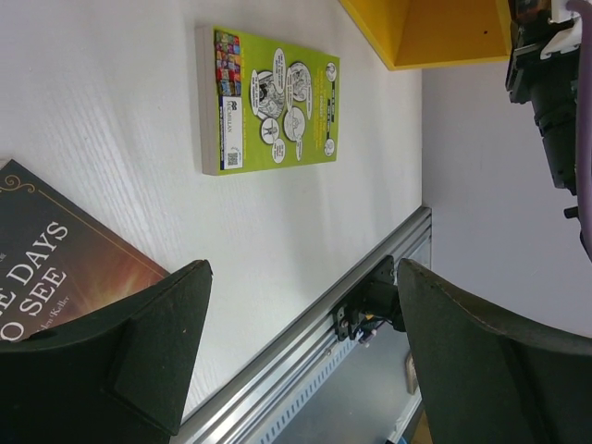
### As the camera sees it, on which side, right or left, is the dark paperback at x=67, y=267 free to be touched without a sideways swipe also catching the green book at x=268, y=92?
Left

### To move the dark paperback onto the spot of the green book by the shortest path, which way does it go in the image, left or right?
Right

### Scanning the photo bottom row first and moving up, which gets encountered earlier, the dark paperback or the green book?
The dark paperback

